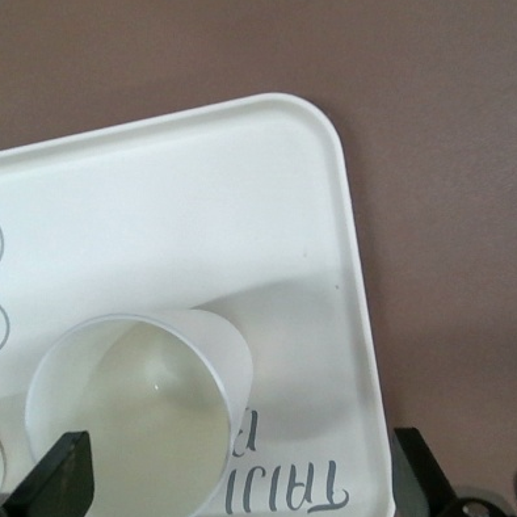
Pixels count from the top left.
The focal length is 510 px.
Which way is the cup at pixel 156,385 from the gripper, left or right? Left
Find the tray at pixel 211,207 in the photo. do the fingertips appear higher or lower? Lower
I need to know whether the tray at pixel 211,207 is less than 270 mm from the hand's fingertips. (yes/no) Yes
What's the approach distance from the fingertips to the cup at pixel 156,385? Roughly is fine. Approx. 4 in
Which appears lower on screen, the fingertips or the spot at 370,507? The spot at 370,507
